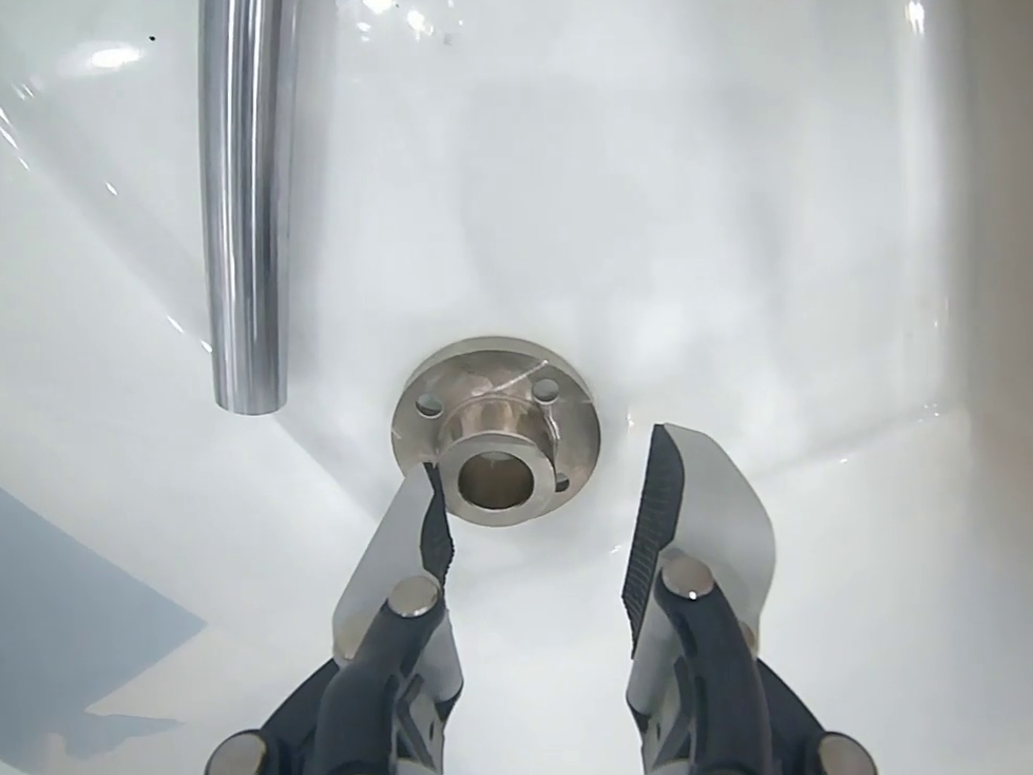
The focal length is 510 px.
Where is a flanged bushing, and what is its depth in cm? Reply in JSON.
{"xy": [494, 445], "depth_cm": 12.1}
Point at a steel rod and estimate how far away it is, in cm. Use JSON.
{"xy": [244, 151], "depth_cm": 9.5}
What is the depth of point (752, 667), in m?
0.072
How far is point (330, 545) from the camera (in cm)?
16.9
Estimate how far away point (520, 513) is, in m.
0.131
